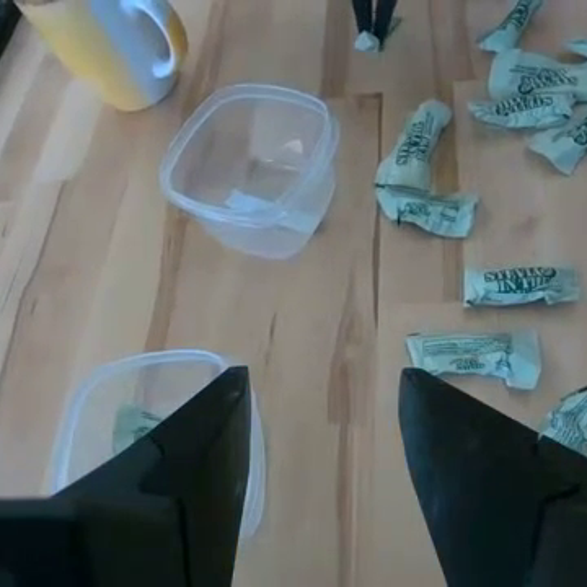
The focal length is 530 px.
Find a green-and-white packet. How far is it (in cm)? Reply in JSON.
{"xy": [499, 356], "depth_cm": 23.8}
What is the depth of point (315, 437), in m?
0.252
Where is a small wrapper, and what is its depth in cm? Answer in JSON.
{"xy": [514, 286], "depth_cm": 24.8}
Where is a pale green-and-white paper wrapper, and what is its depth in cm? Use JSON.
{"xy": [561, 145], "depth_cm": 27.9}
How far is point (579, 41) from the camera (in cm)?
31.2
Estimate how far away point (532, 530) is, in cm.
6.0
